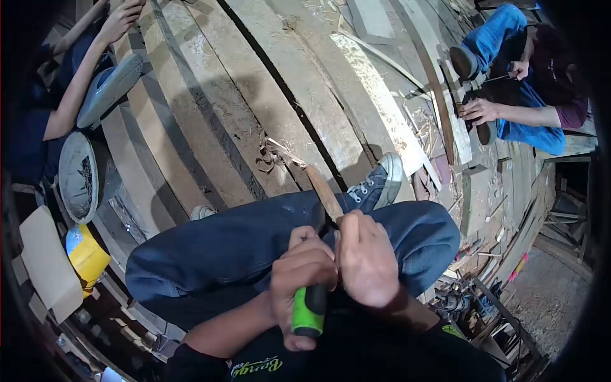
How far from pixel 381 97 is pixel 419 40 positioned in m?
0.30

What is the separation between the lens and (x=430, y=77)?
466 millimetres

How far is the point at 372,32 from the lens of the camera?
371 mm

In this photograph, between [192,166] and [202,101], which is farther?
[192,166]

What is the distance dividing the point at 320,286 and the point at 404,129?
51.1cm

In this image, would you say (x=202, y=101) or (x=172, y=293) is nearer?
(x=172, y=293)

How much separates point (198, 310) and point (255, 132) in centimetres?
36.3

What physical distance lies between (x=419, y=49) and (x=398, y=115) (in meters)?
0.29

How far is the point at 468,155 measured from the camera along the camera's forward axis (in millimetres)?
515

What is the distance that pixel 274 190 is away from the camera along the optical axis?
1.431ft

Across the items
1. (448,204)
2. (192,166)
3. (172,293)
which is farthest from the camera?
(448,204)

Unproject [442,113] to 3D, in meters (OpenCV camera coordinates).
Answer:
(0.467, -0.275, 0.493)

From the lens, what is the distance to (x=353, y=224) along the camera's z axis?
0.23 m

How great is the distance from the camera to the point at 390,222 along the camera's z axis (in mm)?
273

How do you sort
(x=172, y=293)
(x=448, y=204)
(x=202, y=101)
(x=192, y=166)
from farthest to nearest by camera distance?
(x=448, y=204) > (x=192, y=166) > (x=202, y=101) > (x=172, y=293)

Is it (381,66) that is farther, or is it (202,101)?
(381,66)

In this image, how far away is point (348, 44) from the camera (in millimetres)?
414

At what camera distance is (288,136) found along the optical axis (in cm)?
39.8

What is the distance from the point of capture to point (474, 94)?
0.50 metres

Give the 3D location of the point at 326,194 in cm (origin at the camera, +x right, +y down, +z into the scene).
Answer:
(3.8, -0.1, 32.2)

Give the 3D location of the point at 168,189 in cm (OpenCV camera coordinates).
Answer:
(-41.5, -1.8, 50.1)

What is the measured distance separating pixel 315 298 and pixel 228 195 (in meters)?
0.34

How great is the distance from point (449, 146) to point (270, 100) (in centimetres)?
60.6
